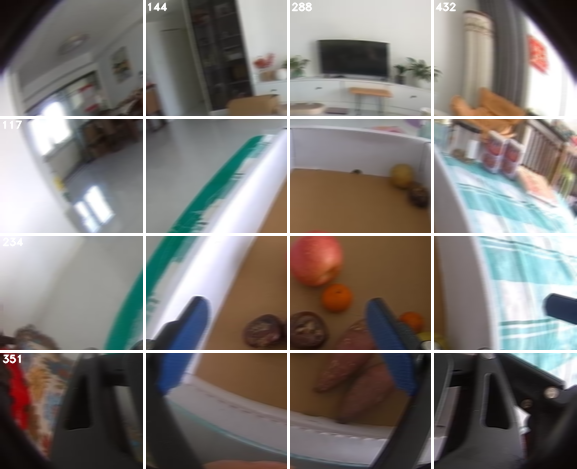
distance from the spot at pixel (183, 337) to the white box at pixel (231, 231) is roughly 20.1 centimeters
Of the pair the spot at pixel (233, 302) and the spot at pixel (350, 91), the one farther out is the spot at pixel (350, 91).
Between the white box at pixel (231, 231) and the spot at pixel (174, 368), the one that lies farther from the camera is the white box at pixel (231, 231).
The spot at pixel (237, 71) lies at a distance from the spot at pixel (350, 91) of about 153.3 centimeters.
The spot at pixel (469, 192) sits 37.9 centimeters from the camera.
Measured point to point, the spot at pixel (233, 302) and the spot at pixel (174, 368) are 21.3 centimeters apart.
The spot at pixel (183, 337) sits 7.6 centimeters from the camera.
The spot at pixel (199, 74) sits 244.0 centimeters from the camera.
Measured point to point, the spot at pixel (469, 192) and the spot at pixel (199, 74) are 351.3 centimeters apart.
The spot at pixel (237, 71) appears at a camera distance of 236.4 centimeters.
